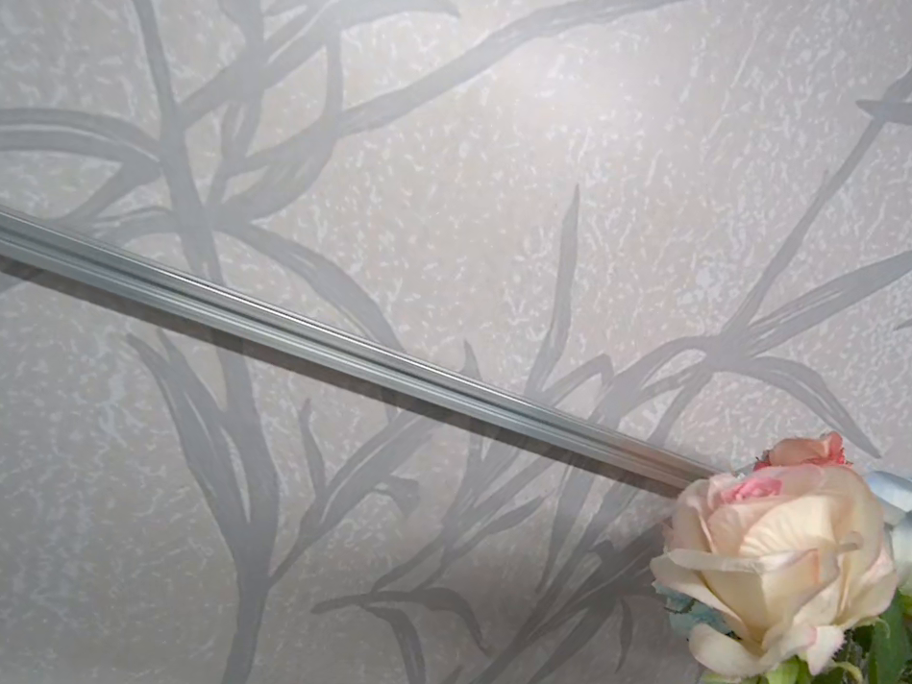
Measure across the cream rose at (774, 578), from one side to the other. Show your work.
Physical size ≈ 6.0 cm
Edges: (752, 472), (791, 656)
Apparent size = √((791 - 752)² + (656 - 472)²) = 188 px
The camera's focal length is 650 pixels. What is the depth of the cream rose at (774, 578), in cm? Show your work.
Depth = focal length · physical size / apparent size = 650 · 6.0 / 188 = 20.7 cm
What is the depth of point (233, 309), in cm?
53.2
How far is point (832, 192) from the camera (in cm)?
68.3
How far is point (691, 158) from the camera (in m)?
0.634
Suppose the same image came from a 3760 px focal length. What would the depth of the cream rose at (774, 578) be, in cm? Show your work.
Depth = focal length · physical size / apparent size = 3760 · 6.0 / 188 = 120.0 cm
